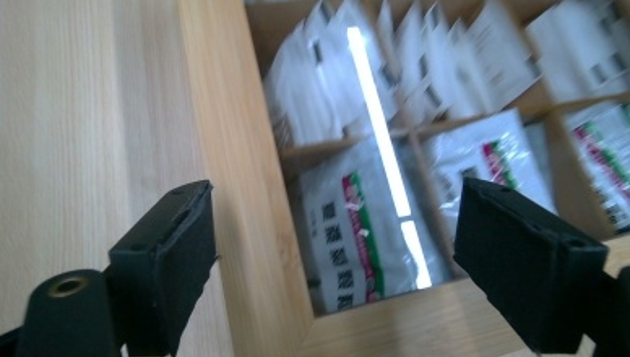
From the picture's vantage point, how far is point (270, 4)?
0.500ft

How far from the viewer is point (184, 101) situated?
0.21 meters

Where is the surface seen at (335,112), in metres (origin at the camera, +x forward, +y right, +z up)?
(0.144, 0.008, 0.027)

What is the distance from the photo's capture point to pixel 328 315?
102 mm

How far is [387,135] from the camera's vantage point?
0.13 m

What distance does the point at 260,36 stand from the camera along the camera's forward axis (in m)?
0.16

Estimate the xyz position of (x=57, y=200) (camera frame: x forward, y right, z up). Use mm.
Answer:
(181, -136, -12)

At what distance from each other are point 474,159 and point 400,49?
0.06 meters

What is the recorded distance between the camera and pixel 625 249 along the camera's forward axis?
0.364 ft

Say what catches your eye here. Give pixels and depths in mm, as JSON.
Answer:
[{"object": "tea box", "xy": [229, 182], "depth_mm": 112}]

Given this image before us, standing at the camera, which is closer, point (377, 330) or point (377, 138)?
point (377, 330)

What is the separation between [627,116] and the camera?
0.16 m

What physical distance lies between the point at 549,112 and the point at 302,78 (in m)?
0.11

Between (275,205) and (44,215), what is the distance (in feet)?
0.48

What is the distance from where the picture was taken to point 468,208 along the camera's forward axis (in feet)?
0.29

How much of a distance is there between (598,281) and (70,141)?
0.23 m

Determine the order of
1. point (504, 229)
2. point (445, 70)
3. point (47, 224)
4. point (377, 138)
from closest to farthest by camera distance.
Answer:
point (504, 229) < point (377, 138) < point (445, 70) < point (47, 224)

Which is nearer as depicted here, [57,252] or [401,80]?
[401,80]
